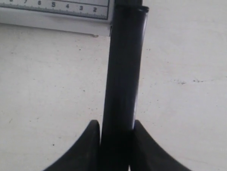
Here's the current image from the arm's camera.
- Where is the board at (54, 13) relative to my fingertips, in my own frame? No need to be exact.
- 5 cm to the left, then 7 cm up, then 5 cm forward
